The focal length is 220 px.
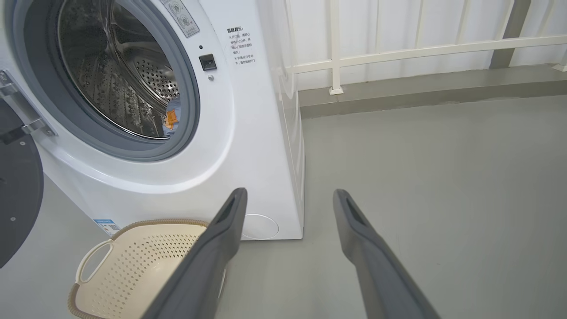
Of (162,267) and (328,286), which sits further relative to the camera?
(162,267)

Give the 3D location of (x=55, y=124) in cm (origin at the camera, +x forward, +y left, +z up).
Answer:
(40.3, 44.6, 6.8)

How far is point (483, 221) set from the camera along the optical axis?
48.9cm

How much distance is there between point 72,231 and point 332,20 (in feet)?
4.146

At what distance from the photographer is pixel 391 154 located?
757 millimetres

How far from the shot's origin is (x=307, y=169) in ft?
2.524

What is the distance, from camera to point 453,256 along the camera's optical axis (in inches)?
17.37

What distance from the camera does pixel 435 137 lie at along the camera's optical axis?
792mm

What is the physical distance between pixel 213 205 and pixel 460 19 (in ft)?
4.061

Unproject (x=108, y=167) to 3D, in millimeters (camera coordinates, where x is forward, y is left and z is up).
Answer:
(460, 380, -19)

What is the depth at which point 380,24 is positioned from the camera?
3.045 ft

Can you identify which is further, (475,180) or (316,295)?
(475,180)

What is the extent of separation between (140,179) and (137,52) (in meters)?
0.375

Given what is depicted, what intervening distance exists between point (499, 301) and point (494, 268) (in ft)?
0.223

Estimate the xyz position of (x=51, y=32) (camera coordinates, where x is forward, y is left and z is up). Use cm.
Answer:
(33.9, 39.4, 21.5)

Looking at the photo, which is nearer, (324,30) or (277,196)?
(277,196)

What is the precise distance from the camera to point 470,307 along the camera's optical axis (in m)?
0.364

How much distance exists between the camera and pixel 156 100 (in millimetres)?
655

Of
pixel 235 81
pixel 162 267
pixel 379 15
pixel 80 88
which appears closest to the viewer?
pixel 235 81

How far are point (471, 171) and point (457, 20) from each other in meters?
0.730

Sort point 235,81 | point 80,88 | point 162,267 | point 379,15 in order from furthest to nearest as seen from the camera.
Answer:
point 379,15 > point 162,267 > point 80,88 > point 235,81

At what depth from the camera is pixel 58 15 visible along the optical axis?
33.4 cm

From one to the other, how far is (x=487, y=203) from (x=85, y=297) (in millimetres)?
929
